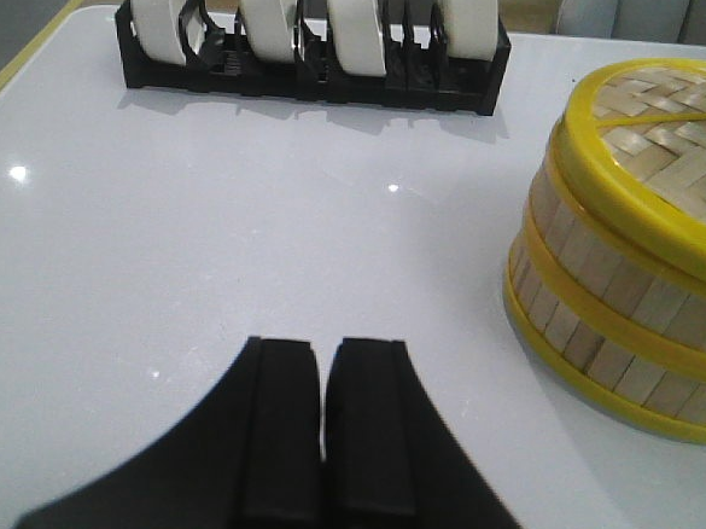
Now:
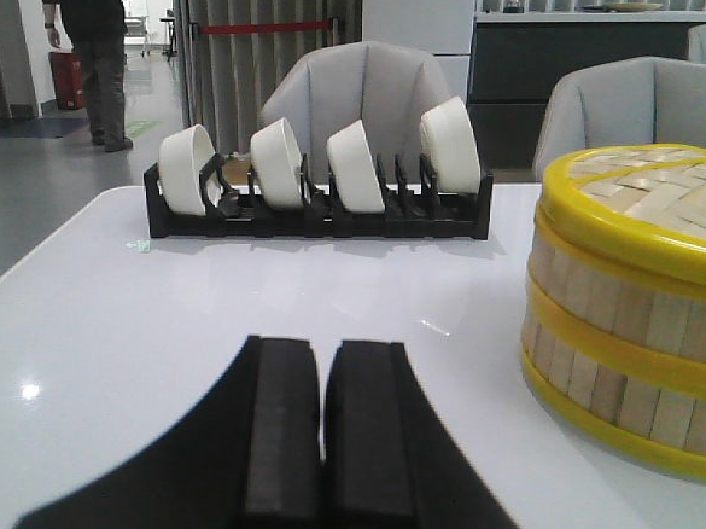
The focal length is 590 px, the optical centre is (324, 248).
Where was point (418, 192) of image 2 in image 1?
[425, 46]
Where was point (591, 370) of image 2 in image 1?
[572, 321]
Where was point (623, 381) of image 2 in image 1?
[600, 340]
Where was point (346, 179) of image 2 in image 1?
[346, 37]
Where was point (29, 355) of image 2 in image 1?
[4, 240]
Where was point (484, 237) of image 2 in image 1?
[489, 112]
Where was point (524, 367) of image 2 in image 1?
[506, 292]
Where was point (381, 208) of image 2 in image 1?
[382, 72]
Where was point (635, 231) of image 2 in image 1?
[651, 212]
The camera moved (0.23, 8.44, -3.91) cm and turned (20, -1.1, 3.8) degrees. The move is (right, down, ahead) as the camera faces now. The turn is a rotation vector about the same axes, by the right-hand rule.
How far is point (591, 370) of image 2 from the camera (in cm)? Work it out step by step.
Match in image 1: (572, 321)
Lens distortion: small
Without the rotation = (572, 321) rotated by (-20, 1.1, -3.8) degrees = (626, 531)
Parallax in y = 531 − 370 = 161 px
Pixels from centre = 531 − 248 = 283 px
Depth = (focal length × move down − pixels from centre × move ahead) / parallax = (590 × 8.44 − 283 × (-3.91)) / 161 = (4979.6 − (-1106.53)) / 161 = 6086.13 / 161 = 37.8 cm
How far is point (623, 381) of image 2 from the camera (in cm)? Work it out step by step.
Match in image 1: (600, 340)
Lens distortion: small
Without the rotation = (600, 340) rotated by (-20, 1.1, -3.8) degrees = (663, 552)
Parallax in y = 552 − 381 = 171 px
Pixels from centre = 552 − 248 = 304 px
Depth = (focal length × move down − pixels from centre × move ahead) / parallax = (590 × 8.44 − 304 × (-3.91)) / 171 = (4979.6 − (-1188.64)) / 171 = 6168.24 / 171 = 36.1 cm
